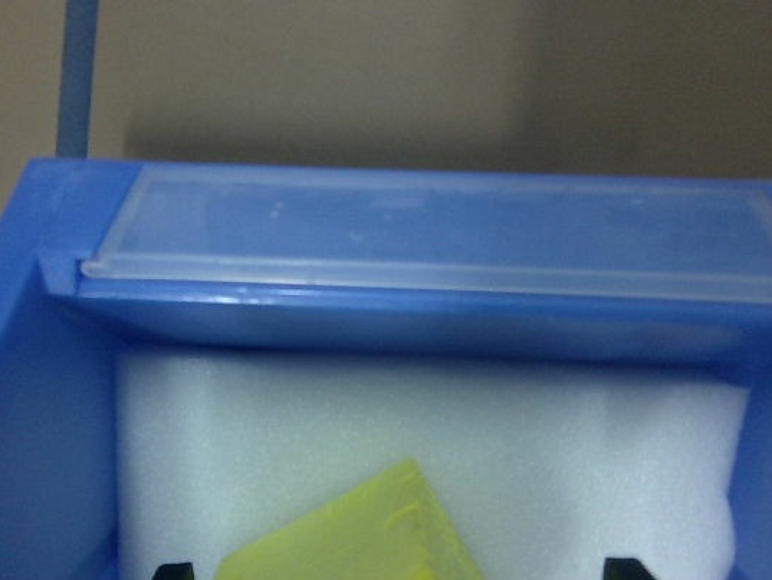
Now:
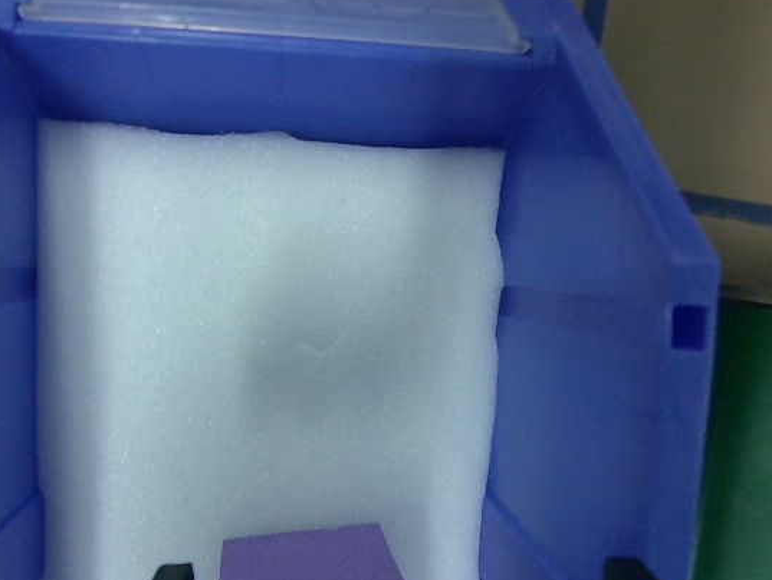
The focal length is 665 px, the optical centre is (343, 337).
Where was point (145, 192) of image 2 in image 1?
[249, 434]
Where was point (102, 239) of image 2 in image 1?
[195, 491]
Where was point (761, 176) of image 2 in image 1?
out of view
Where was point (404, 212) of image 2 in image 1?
[589, 462]
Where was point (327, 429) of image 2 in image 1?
out of view
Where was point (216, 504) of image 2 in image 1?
out of view
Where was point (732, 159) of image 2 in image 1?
out of view
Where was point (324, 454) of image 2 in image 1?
out of view
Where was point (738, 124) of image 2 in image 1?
out of view
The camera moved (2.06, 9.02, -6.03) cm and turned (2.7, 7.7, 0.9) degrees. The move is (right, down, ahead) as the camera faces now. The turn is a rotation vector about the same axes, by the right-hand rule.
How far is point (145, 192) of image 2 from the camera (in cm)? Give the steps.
In image 1: (249, 434)
Lens distortion: small
Without the rotation = (249, 434) rotated by (-2.7, -7.7, -0.9) degrees = (156, 472)
Shift in y = 472 − 192 = 280 px
Pixels from centre = 472 − 337 = 135 px
Depth = (focal length × move down − pixels from centre × move ahead) / shift = (665 × 9.02 − 135 × (-6.03)) / 280 = (5998.3 − (-814.05)) / 280 = 6812.35 / 280 = 24.3 cm
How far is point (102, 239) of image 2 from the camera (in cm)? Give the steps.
In image 1: (195, 491)
Lens distortion: small
Without the rotation = (195, 491) rotated by (-2.7, -7.7, -0.9) degrees = (98, 535)
Shift in y = 535 − 239 = 296 px
Pixels from centre = 535 − 337 = 198 px
Depth = (focal length × move down − pixels from centre × move ahead) / shift = (665 × 9.02 − 198 × (-6.03)) / 296 = (5998.3 − (-1193.94)) / 296 = 7192.24 / 296 = 24.3 cm
